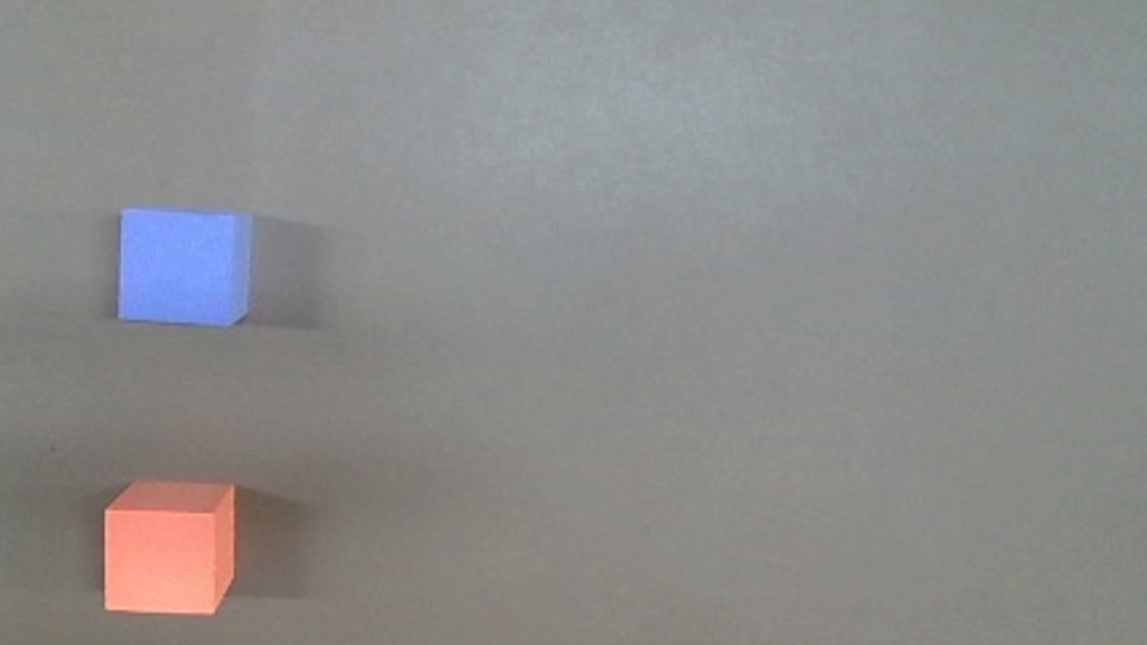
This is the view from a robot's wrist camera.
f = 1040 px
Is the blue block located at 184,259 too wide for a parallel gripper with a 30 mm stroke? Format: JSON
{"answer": true}
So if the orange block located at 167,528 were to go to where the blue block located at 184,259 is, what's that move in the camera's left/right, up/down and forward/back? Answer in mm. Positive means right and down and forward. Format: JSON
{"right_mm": 16, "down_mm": -149, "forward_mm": -25}
